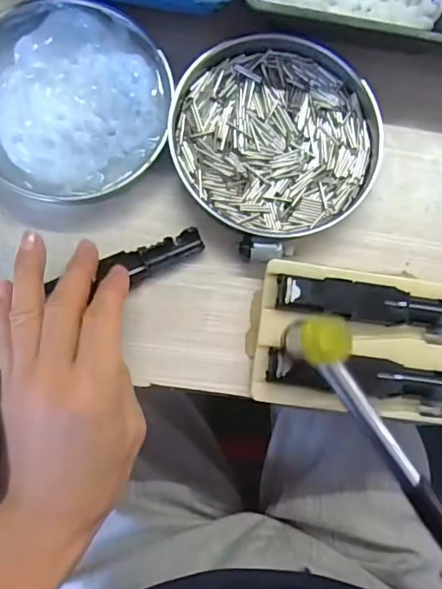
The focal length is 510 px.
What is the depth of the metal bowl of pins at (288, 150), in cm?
33.9
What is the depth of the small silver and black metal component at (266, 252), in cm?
32.7
